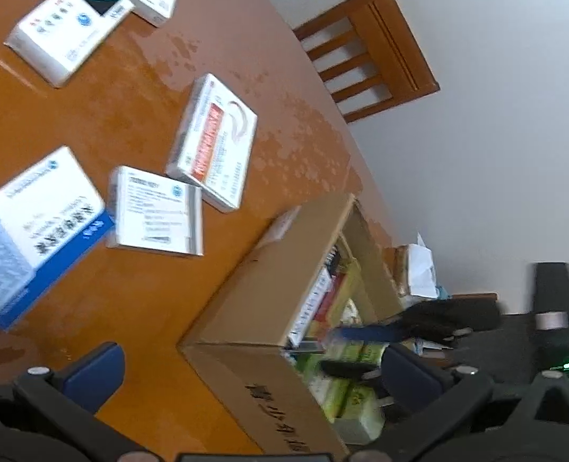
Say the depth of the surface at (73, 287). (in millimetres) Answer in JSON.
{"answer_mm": 253}
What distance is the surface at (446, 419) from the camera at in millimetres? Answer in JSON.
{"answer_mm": 72}
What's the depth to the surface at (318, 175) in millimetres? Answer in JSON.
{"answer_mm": 602}
